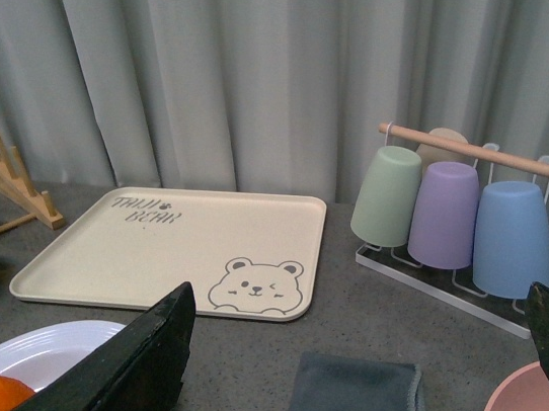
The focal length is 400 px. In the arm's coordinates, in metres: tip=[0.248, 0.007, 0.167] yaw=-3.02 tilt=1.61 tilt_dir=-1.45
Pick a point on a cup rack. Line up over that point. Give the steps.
Cup rack: at (441, 146)
Where the gripper would land: below the image
Error right in the image ≈ 0.134 m
Error up in the image ≈ 0.378 m
Image right, in the arm's axes = (cos(yaw), sin(yaw)) = (cos(-3.02), sin(-3.02)) = (-0.993, -0.121)
Image up, in the arm's axes = (-sin(yaw), cos(yaw)) = (0.121, -0.993)
Move = error right * image right + error up * image up = 0.134 * (-0.993, -0.121) + 0.378 * (0.121, -0.993) = (-0.087, -0.392) m
Target = tip + move = (0.248, 0.007) + (-0.087, -0.392) = (0.161, -0.385) m
Distance to move = sqrt((-0.087)^2 + (-0.392)^2) = 0.402 m
Already lined up (within 0.02 m)? 0.402 >= 0.02, so no
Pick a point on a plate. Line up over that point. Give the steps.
Plate: at (56, 343)
Where the gripper would land: below the image
Error right in the image ≈ -0.281 m
Error up in the image ≈ 0.215 m
Image right, in the arm's axes = (cos(yaw), sin(yaw)) = (cos(-3.02), sin(-3.02)) = (-0.993, -0.121)
Image up, in the arm's axes = (-sin(yaw), cos(yaw)) = (0.121, -0.993)
Move = error right * image right + error up * image up = -0.281 * (-0.993, -0.121) + 0.215 * (0.121, -0.993) = (0.305, -0.179) m
Target = tip + move = (0.248, 0.007) + (0.305, -0.179) = (0.553, -0.172) m
Distance to move = sqrt(0.305^2 + (-0.179)^2) = 0.354 m
Already lined up (within 0.02 m)? 0.354 >= 0.02, so no
